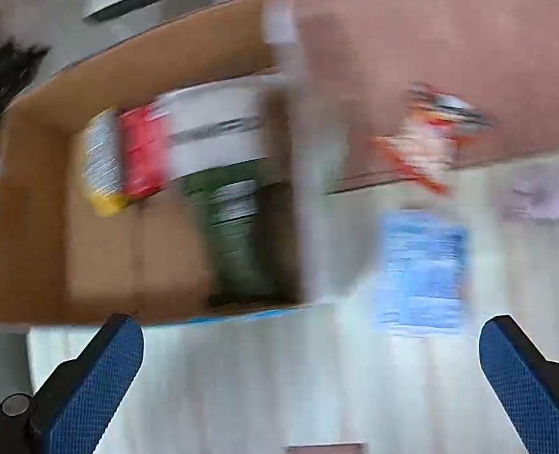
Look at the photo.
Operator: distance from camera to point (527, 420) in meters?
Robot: 0.074 m.
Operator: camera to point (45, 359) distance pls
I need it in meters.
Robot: 0.442 m.
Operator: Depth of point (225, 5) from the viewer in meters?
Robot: 0.309 m.
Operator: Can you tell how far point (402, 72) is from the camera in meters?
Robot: 0.363 m.
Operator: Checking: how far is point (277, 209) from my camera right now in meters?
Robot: 0.347 m.
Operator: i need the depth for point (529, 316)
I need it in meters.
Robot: 0.296 m.
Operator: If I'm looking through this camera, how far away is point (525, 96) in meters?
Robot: 0.322 m.
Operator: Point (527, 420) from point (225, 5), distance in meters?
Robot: 0.349 m.
